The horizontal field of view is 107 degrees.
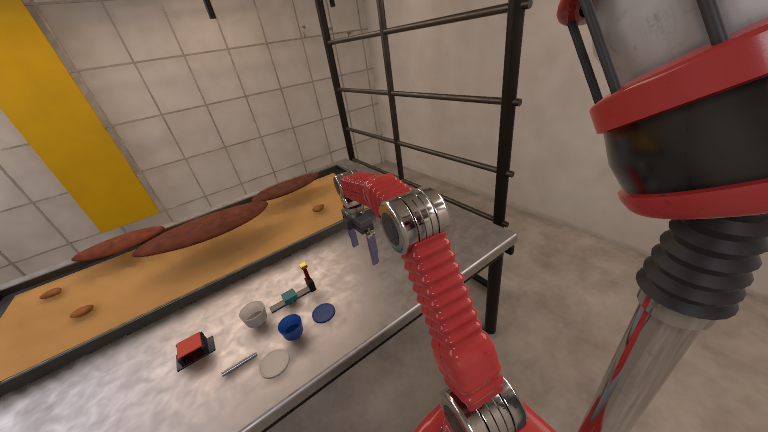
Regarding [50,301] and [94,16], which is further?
[94,16]

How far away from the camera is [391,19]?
3.287 meters

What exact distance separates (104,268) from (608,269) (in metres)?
3.299

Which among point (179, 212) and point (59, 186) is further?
point (179, 212)

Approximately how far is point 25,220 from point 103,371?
2.677 metres

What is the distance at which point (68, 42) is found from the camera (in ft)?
7.668

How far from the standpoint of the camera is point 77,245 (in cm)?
282.3

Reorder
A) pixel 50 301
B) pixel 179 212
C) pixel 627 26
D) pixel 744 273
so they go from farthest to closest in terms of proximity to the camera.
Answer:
pixel 179 212
pixel 50 301
pixel 744 273
pixel 627 26

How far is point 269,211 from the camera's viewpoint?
6.420 feet

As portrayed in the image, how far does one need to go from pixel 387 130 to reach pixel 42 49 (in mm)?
3393

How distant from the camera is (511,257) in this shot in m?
2.348

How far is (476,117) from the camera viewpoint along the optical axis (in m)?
2.892

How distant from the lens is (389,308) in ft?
3.714

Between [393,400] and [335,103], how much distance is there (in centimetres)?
345.5

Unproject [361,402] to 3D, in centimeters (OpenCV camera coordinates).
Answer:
(-12.4, 102.5, 156.7)

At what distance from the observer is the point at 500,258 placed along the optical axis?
1471 millimetres

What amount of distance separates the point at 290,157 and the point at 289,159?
0.096 feet

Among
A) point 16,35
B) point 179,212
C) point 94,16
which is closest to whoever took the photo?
point 16,35

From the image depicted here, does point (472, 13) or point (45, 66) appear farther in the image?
point (45, 66)

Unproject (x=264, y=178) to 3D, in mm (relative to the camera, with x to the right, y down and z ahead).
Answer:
(-1524, -478, 3635)

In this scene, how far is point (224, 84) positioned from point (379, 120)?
2067 mm

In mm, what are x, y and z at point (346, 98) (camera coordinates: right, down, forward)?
(-497, -1556, 3776)

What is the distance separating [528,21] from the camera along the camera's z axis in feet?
7.085
